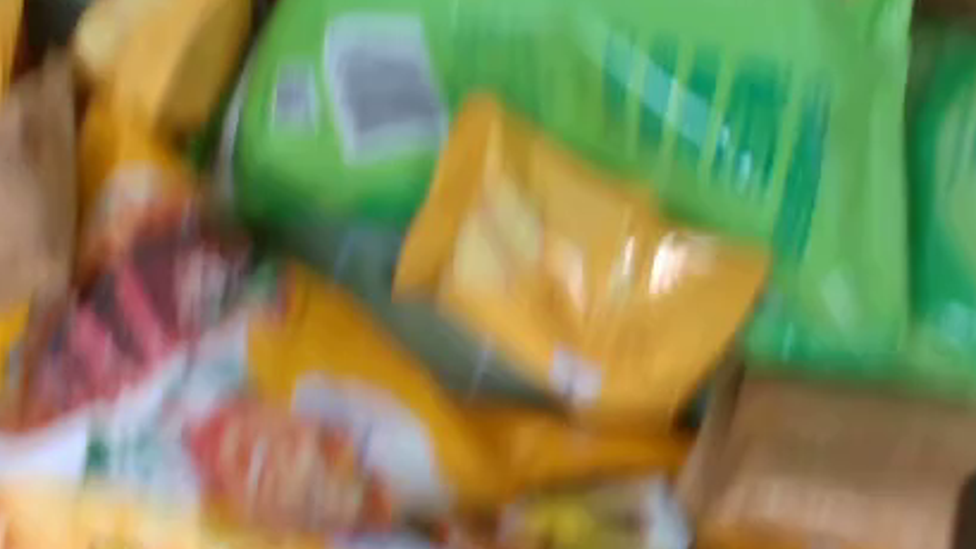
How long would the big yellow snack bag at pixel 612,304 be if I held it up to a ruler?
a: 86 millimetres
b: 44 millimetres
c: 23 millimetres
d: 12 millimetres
a
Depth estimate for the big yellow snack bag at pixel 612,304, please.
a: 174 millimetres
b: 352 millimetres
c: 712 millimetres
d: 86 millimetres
b
